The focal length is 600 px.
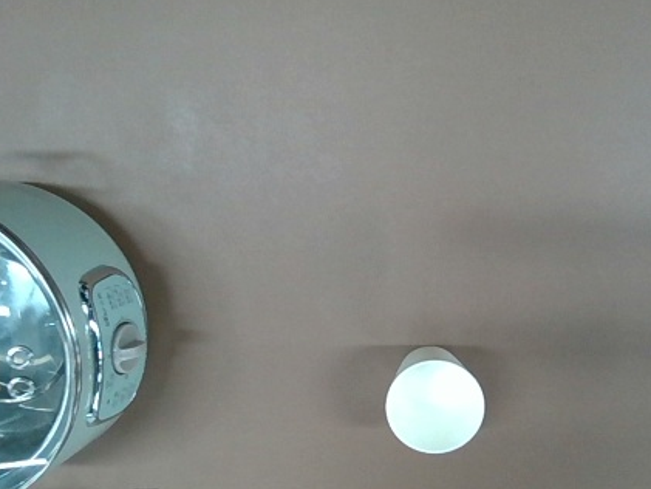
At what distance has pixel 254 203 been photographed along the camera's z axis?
1.768ft

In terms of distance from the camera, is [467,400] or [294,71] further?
[294,71]

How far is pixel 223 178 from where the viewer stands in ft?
1.77

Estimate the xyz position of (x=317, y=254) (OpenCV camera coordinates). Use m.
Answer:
(-0.006, 0.010, 0.537)

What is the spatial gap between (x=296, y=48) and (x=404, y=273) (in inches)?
8.30

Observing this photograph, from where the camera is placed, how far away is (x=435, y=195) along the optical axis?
0.52 meters

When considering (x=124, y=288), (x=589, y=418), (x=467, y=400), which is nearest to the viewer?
(x=467, y=400)

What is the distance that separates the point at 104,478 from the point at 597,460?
47.3cm

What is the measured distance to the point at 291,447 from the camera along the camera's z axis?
557 mm

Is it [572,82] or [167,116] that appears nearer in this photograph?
[572,82]

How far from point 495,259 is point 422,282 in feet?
0.22

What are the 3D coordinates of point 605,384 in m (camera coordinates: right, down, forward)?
(0.255, 0.127, 0.517)

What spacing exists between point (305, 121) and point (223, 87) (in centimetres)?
7.5

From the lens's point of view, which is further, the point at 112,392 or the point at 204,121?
the point at 204,121

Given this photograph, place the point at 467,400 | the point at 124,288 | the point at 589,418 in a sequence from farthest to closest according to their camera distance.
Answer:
the point at 589,418 > the point at 124,288 > the point at 467,400

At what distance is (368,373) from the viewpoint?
21.33 inches

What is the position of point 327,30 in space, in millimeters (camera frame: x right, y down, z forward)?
(2, -177, 518)

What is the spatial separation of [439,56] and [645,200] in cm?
21.5

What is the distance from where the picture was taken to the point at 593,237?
507 mm

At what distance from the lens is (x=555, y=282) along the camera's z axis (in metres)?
0.52

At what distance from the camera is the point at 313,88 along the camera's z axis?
1.717ft

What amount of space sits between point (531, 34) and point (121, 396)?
445mm

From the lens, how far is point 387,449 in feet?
1.79
